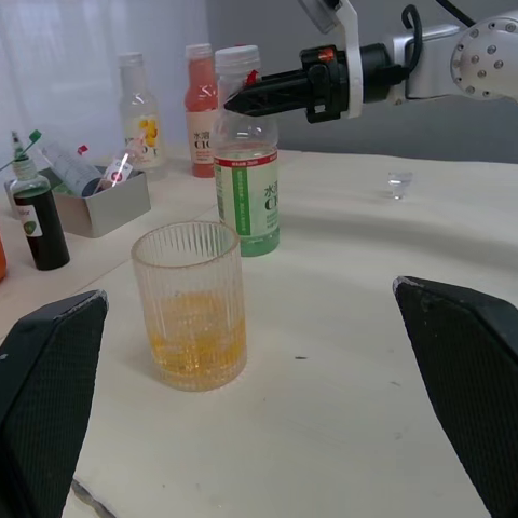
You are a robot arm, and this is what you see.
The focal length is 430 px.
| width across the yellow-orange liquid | 6 centimetres. |
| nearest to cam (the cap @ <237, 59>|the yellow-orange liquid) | The yellow-orange liquid. |
